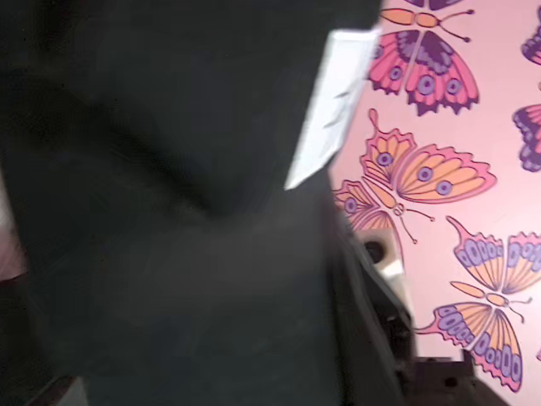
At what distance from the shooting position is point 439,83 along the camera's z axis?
56.5cm

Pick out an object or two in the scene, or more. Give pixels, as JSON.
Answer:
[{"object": "dark fabric", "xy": [185, 115]}]

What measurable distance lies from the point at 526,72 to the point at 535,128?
7.1cm

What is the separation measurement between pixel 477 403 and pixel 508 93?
1.878 ft

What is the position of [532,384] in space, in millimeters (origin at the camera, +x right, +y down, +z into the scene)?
(377, 241, 639)

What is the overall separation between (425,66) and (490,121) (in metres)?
0.112

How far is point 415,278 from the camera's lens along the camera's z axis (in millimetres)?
626

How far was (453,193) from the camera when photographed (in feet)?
1.952

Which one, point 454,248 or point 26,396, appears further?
point 454,248

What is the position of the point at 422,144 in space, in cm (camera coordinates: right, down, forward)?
(21.0, -7.8, 58.5)

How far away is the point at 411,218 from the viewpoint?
0.608m

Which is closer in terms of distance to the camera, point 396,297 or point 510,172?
point 396,297

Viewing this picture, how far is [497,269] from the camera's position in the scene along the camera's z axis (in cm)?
61.1

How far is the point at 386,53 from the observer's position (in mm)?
565

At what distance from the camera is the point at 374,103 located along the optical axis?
1.903 ft

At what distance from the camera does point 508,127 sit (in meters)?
0.568

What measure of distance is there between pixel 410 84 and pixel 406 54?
0.128 feet

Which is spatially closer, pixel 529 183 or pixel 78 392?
pixel 78 392
